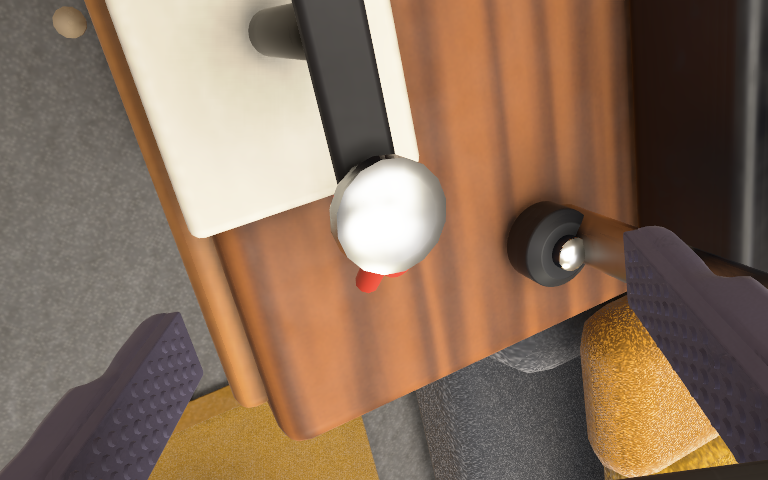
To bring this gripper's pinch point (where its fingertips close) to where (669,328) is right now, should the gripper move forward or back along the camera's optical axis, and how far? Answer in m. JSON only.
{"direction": "back", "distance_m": 0.033}

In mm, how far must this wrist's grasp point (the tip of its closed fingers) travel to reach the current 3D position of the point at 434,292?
199

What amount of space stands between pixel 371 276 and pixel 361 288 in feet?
0.068

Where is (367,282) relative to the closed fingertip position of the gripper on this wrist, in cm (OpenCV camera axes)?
(-1.2, 0.3, 12.6)

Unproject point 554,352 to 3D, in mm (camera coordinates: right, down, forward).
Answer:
(269, 178, 948)

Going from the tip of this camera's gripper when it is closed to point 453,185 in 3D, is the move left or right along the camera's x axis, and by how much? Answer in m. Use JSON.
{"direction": "right", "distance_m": 0.035}

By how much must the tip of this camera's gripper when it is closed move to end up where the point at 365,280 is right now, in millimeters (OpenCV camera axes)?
(-12, 2, 125)

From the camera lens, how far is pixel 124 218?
1142 millimetres

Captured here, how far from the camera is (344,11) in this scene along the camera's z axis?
0.602 ft

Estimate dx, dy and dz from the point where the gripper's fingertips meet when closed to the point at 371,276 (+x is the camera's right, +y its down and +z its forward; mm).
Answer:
(-10, 0, 118)

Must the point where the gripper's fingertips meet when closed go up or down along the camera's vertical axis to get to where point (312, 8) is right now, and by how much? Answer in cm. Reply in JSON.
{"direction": "up", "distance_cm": 8.6}

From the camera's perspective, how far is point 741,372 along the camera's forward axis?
0.091 m

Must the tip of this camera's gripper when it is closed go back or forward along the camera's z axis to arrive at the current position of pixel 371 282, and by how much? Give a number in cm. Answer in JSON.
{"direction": "forward", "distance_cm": 12.5}

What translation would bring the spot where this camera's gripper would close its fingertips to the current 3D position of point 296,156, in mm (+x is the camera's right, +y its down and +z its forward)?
(-45, -56, 128)

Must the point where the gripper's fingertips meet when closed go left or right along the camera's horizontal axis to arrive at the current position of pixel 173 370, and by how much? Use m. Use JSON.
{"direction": "left", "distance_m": 0.055}

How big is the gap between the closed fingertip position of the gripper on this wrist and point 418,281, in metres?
0.191

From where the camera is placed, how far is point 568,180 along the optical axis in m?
0.365

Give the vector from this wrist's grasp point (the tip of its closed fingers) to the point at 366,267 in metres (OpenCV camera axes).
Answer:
(-0.010, -0.008, 0.046)
